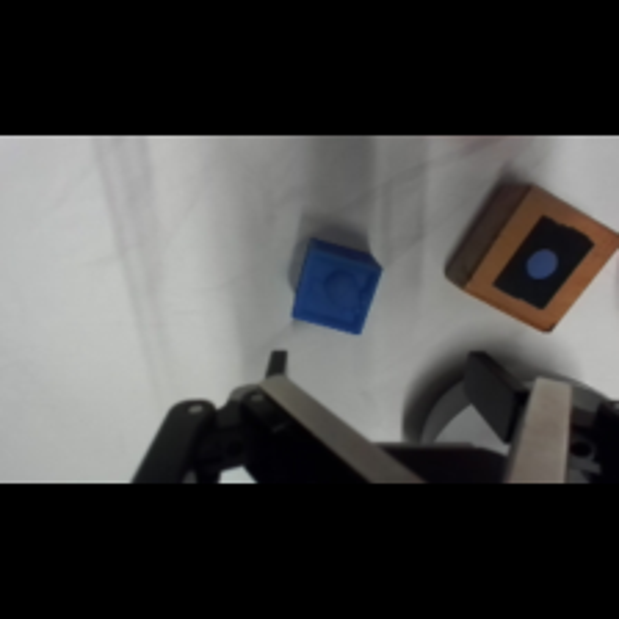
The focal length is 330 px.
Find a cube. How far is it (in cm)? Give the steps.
Location: (335, 286)
Edges: (298, 277), (370, 296)
Span in the image = √((370 - 298)² + (296 - 277)²) = 74 px
Physical span ≈ 5.5 cm
Distance from the camera = focal length · physical span / span in the image = 330 · 5.5 / 74 = 24.5 cm
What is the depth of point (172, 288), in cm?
30.0
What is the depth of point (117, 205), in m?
0.28
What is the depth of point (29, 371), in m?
0.33
